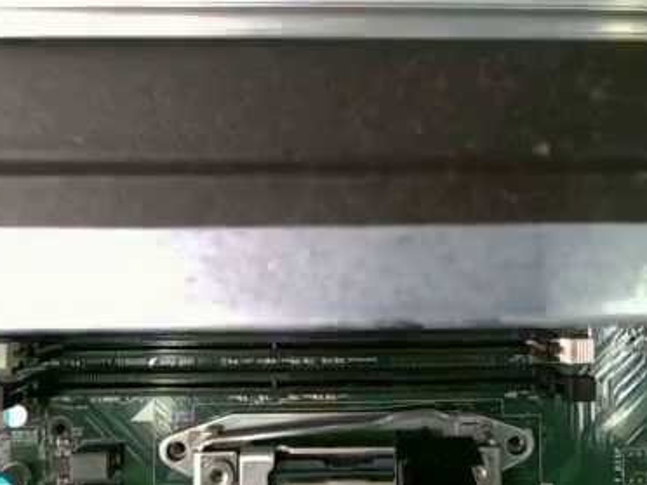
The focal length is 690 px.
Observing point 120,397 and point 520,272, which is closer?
point 520,272

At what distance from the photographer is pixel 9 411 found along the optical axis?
19.0 cm

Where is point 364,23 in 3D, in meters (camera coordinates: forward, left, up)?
(0.213, -0.013, 0.069)

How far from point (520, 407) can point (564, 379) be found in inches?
0.77

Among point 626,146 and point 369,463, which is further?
point 369,463

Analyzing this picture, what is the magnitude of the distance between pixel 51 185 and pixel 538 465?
7.03 inches

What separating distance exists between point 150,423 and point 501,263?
0.171m

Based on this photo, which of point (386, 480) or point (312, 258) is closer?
point (312, 258)

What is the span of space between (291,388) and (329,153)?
0.519 feet

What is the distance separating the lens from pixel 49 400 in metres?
0.199

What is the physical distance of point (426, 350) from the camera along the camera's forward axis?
19.1cm

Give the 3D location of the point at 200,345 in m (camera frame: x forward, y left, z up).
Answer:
(0.195, 0.033, -0.028)

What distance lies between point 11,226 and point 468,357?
16.0cm

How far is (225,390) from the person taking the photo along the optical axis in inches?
7.67

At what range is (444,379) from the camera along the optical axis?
19.1 cm

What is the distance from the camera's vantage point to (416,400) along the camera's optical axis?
192 mm

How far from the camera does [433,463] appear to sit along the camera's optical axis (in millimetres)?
139

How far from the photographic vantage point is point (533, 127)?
0.042 metres

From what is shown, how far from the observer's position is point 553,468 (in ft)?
0.628

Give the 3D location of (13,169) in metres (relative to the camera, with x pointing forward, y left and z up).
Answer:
(0.045, 0.019, 0.005)
